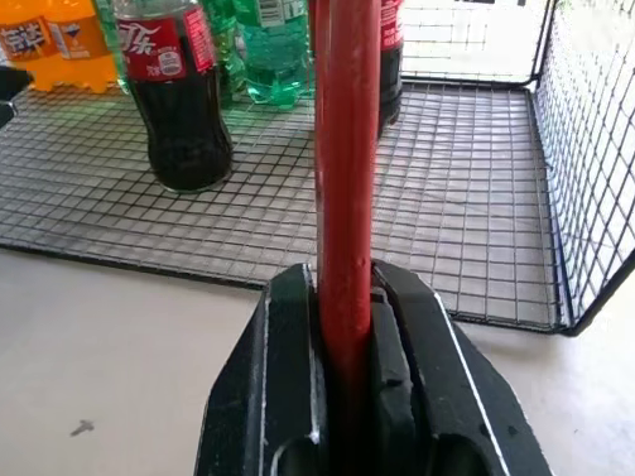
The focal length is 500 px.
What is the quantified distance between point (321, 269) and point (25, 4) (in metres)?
0.47

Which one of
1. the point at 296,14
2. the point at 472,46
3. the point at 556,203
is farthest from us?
the point at 472,46

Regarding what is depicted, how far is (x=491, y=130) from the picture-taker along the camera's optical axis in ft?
1.15

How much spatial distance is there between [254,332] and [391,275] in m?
0.03

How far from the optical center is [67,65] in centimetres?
43.1

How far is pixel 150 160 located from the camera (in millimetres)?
310

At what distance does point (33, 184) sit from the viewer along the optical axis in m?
0.33

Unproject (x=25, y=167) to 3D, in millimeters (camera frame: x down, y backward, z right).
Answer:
(-52, -350, -214)

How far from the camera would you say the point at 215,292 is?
0.811 ft

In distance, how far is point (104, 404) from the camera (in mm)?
202

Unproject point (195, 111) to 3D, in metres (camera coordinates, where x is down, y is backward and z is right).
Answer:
(-0.073, -0.282, -0.070)

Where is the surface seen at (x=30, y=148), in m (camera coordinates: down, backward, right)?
(-0.070, -0.371, -0.223)

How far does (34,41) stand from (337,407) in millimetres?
474

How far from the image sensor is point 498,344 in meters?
0.21

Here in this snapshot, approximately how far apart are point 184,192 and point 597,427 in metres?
0.25

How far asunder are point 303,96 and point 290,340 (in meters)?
0.34

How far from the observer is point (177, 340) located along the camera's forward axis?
8.87 inches

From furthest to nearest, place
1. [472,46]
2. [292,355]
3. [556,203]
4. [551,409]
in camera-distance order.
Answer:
[472,46], [556,203], [551,409], [292,355]

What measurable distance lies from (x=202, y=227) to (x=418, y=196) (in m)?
0.13

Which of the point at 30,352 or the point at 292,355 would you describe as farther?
the point at 30,352

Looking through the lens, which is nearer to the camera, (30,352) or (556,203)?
(30,352)

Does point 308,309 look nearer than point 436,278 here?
Yes

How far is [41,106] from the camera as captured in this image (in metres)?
0.43
